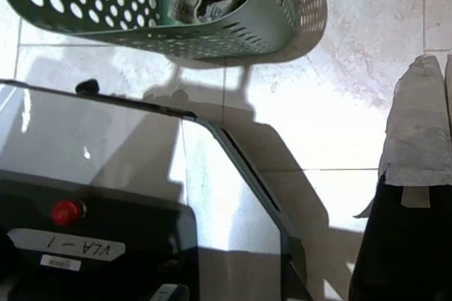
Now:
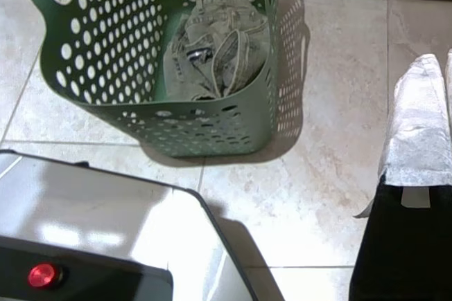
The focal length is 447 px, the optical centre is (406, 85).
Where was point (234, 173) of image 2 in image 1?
[258, 73]
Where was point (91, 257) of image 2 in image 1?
[111, 192]
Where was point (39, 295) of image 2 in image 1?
[69, 228]
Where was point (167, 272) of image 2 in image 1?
[188, 206]
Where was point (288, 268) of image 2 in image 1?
[323, 170]
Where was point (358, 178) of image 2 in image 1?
[392, 75]
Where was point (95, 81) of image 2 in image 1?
out of view
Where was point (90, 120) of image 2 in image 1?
hidden
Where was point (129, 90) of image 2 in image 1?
out of view
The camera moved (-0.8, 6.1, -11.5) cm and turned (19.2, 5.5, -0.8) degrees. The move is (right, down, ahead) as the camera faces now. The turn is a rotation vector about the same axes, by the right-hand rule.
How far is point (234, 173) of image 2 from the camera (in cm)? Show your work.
Same point in image 1: (258, 73)
Lens distortion: small
Corrected for the turn = (258, 73) rotated by (-19.2, -5.5, 0.8) degrees = (199, 227)
Shift in y = 227 - 173 = 54 px
Pixels from centre = 227 - 85 = 142 px
Depth = (focal length * move down - pixels from centre * move ahead) / shift = (447 * 6.1 - 142 * (-11.5)) / 54 = (2726.7 - (-1633)) / 54 = 4359.7 / 54 = 80.7 cm
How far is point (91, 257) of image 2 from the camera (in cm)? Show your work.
Same point in image 1: (111, 192)
Lens distortion: small
Corrected for the turn = (111, 192) rotated by (-19.2, -5.5, 0.8) degrees = (-14, 383)
Shift in y = 383 - 257 = 126 px
Pixels from centre = 383 - 85 = 298 px
Depth = (focal length * move down - pixels from centre * move ahead) / shift = (447 * 6.1 - 298 * (-11.5)) / 126 = (2726.7 - (-3427)) / 126 = 6153.7 / 126 = 48.8 cm
